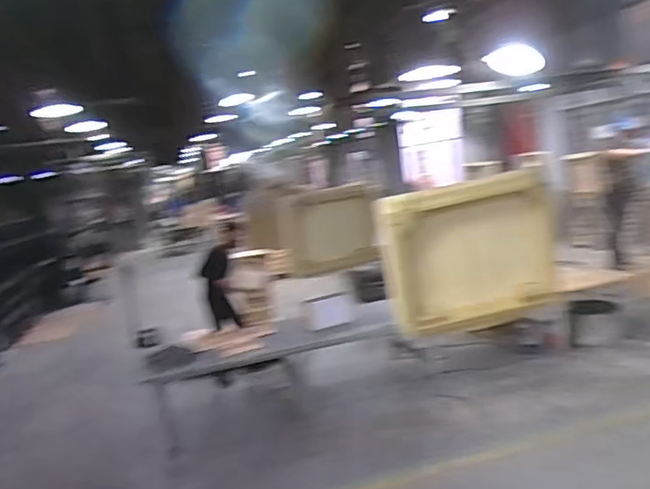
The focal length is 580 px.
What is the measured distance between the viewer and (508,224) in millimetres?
1508

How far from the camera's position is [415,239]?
1499 millimetres

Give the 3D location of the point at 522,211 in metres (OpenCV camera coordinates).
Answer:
(0.510, -0.084, 1.487)

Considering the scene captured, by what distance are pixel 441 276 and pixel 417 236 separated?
0.129 metres

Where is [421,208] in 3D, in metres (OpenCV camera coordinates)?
(0.246, -0.092, 1.476)

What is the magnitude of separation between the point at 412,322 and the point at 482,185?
403mm

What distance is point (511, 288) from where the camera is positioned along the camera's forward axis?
5.048 feet

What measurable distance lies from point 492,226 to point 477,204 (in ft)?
0.249

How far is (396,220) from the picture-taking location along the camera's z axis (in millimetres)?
1481

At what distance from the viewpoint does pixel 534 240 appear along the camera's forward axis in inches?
59.33

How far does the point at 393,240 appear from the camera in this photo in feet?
4.923

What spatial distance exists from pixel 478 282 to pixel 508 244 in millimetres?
128

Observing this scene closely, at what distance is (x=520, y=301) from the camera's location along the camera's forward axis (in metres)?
1.546

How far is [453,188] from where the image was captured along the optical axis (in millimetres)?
1480

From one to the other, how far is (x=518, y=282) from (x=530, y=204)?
21.7 centimetres

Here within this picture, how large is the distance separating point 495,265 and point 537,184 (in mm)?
236

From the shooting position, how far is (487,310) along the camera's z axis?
155.8 centimetres

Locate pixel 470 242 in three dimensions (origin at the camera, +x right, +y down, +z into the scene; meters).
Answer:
(0.384, -0.005, 1.518)
